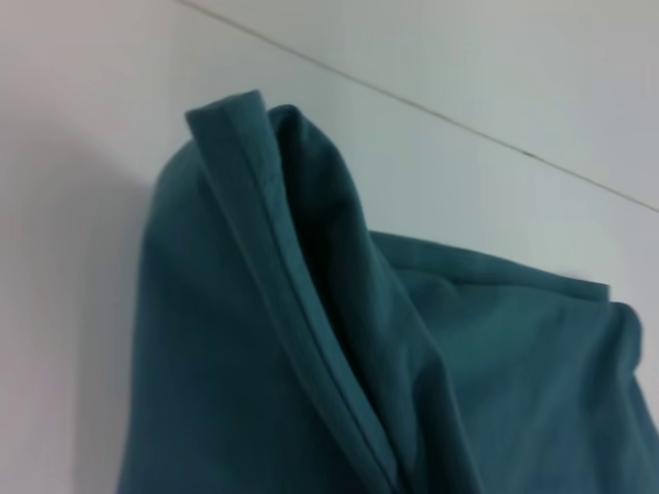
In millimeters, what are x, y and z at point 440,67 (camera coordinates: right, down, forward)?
(88, -138, 471)

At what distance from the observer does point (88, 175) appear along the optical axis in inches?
10.53

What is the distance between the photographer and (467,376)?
0.388 metres

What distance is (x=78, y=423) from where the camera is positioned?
23.5cm

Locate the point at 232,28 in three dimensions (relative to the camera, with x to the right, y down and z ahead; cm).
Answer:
(-5.0, -12.3, 34.8)

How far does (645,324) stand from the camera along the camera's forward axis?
0.547m

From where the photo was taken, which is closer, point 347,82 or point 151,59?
point 151,59

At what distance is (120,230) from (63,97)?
6.2 centimetres

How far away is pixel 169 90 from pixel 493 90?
300 millimetres

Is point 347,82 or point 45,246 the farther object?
point 347,82

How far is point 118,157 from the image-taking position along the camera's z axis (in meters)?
0.279

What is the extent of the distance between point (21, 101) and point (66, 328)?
96 mm

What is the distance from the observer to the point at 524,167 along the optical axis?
505mm

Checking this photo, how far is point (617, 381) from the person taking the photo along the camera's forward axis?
0.479 metres

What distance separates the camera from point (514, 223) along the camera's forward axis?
46.8 cm

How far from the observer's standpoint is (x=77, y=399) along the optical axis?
237 millimetres

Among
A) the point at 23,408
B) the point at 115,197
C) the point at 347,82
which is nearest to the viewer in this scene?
the point at 23,408

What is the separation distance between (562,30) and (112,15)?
19.35 inches

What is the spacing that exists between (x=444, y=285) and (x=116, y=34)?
23.4 cm

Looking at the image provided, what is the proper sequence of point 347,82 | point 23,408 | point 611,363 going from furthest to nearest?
point 611,363, point 347,82, point 23,408

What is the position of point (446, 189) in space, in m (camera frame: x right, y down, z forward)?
(0.084, -0.042, 0.428)

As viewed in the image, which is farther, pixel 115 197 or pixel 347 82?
pixel 347 82

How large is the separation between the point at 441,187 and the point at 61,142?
24.8cm
